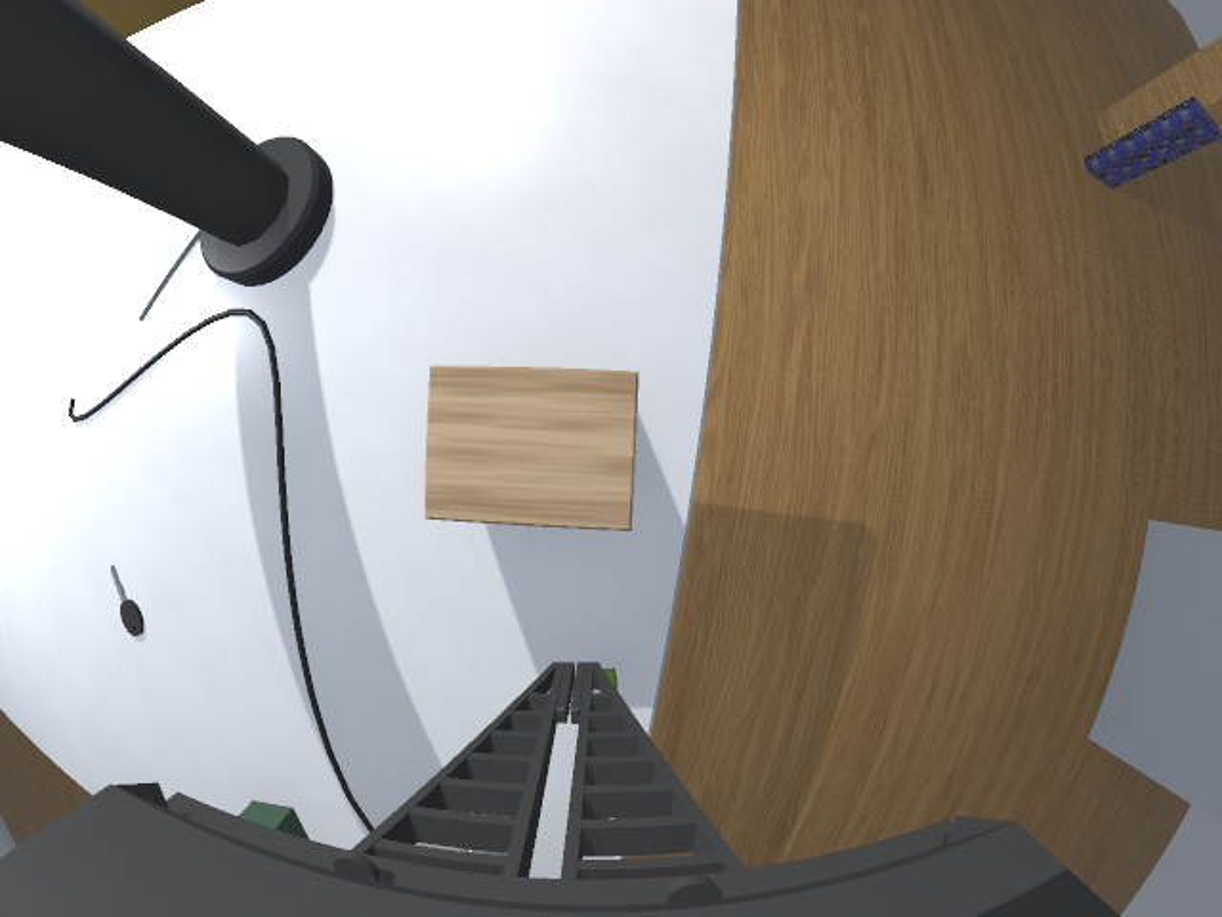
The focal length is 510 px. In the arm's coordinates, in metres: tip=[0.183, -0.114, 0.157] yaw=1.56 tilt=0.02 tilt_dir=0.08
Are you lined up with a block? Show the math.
Block: at (531, 446)
Going straight down, the gripper lands at: (590, 567)
Error right in the image ≈ -0.015 m
Error up in the image ≈ 0.058 m
Image right, in the arm's axes = (cos(yaw), sin(yaw)) = (cos(1.56), sin(1.56)) = (0.011, 1.000)
Image up, in the arm's axes = (-sin(yaw), cos(yaw)) = (-1.000, 0.011)
Move = error right * image right + error up * image up = -0.015 * (0.011, 1.000) + 0.058 * (-1.000, 0.011) = (-0.058, -0.014) m
Target = tip + move = (0.183, -0.114) + (-0.058, -0.014) = (0.125, -0.128) m
Length of the move = sqrt((-0.058)^2 + (-0.014)^2) = 0.060 m
Lined up (within 0.02 m)? 0.060 >= 0.02, so no
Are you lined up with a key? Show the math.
Key: at (128, 608)
Going straight down, the gripper lands at: (590, 567)
Error right in the image ≈ -0.330 m
Error up in the image ≈ -0.048 m
Image right, in the arm's axes = (cos(yaw), sin(yaw)) = (cos(1.56), sin(1.56)) = (0.011, 1.000)
Image up, in the arm's axes = (-sin(yaw), cos(yaw)) = (-1.000, 0.011)
Move = error right * image right + error up * image up = -0.330 * (0.011, 1.000) + (-0.048) * (-1.000, 0.011) = (0.044, -0.331) m
Target = tip + move = (0.183, -0.114) + (0.044, -0.331) = (0.227, -0.445) m
Length of the move = sqrt(0.044^2 + (-0.331)^2) = 0.334 m
Lined up (within 0.02 m)? 0.334 >= 0.02, so no
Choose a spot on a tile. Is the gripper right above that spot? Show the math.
Tile: at (151, 255)
Going straight down, the gripper lands at: (590, 567)
Error right in the image ≈ -0.294 m
Error up in the image ≈ 0.194 m
Image right, in the arm's axes = (cos(yaw), sin(yaw)) = (cos(1.56), sin(1.56)) = (0.011, 1.000)
Image up, in the arm's axes = (-sin(yaw), cos(yaw)) = (-1.000, 0.011)
Move = error right * image right + error up * image up = -0.294 * (0.011, 1.000) + 0.194 * (-1.000, 0.011) = (-0.197, -0.292) m
Target = tip + move = (0.183, -0.114) + (-0.197, -0.292) = (-0.014, -0.406) m
Length of the move = sqrt((-0.197)^2 + (-0.292)^2) = 0.352 m
Lined up (within 0.02 m)? 0.352 >= 0.02, so no
